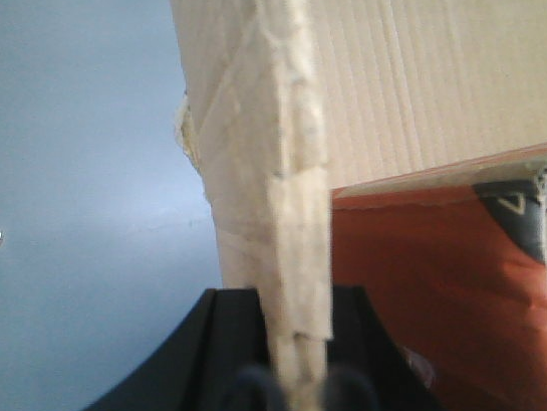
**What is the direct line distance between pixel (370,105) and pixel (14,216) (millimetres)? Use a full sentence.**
Pixel (370,105) and pixel (14,216) sit about 1168 mm from each other.

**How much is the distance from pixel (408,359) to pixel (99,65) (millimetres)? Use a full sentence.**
The straight-line distance between pixel (408,359) and pixel (99,65) is 1271 mm.

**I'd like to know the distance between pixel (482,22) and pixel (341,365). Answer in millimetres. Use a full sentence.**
The distance separating pixel (482,22) and pixel (341,365) is roughly 282 mm.

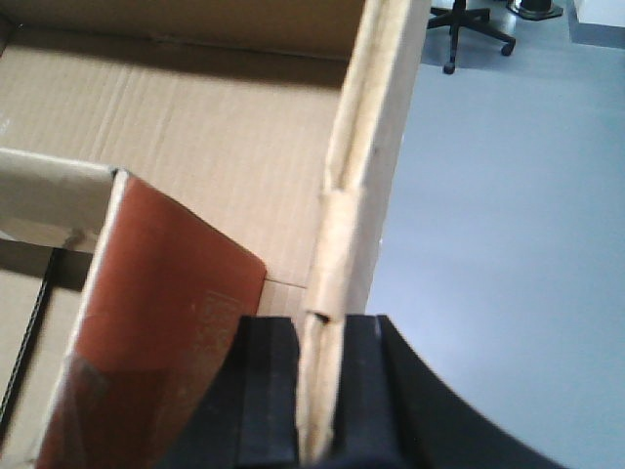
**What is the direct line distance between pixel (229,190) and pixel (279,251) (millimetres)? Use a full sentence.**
Pixel (229,190) and pixel (279,251) sit about 52 mm from each other.

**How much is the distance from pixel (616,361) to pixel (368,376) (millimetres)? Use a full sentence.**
The straight-line distance between pixel (616,361) and pixel (368,376) is 1505 mm.

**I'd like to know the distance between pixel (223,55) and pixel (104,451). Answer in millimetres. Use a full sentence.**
The distance separating pixel (223,55) and pixel (104,451) is roughly 251 mm.

